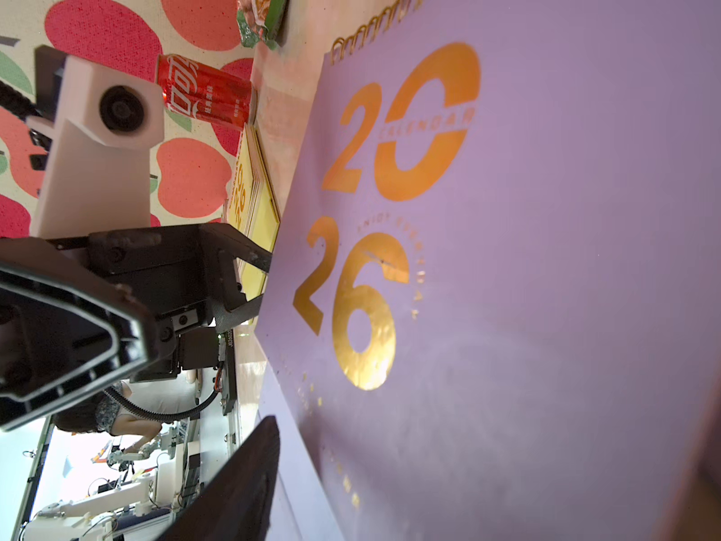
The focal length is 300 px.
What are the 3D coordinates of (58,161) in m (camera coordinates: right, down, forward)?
(-0.119, -0.040, 0.122)

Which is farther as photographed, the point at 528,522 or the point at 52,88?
the point at 52,88

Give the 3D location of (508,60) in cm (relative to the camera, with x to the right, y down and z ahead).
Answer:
(3.0, -4.0, 6.0)

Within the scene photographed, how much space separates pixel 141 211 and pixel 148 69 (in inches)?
18.72

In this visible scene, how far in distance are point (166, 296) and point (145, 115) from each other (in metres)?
0.081

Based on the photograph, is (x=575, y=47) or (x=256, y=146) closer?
(x=575, y=47)

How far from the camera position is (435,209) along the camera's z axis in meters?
0.069

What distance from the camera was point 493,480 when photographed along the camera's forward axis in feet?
0.229

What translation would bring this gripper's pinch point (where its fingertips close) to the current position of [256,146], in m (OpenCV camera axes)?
(-0.133, -0.193, 0.281)

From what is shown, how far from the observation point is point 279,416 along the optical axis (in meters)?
0.257

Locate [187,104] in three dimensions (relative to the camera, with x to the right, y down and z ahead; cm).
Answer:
(-22.0, -19.8, 38.8)

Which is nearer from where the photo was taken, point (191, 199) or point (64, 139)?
point (64, 139)

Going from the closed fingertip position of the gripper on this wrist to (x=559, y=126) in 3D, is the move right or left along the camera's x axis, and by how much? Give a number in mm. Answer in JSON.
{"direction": "right", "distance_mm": 32}

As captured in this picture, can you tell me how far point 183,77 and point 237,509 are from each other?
1.451 ft

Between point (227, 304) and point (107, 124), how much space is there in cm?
9.2

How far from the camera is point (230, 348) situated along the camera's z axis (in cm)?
48.8

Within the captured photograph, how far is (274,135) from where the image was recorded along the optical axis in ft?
1.065

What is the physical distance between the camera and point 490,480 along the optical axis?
2.77 inches

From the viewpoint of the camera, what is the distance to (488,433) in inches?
2.80

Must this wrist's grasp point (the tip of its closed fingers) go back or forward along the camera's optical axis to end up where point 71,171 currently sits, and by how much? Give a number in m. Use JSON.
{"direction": "forward", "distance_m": 0.030}

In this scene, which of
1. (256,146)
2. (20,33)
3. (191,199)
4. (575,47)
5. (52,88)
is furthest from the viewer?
(191,199)

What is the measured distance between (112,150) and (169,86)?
30.8 cm

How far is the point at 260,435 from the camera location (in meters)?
0.087

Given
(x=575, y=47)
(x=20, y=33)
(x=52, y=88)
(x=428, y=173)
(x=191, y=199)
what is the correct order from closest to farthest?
(x=575, y=47) → (x=428, y=173) → (x=52, y=88) → (x=20, y=33) → (x=191, y=199)

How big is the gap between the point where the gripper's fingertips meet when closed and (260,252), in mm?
114

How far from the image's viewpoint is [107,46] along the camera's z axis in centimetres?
44.6
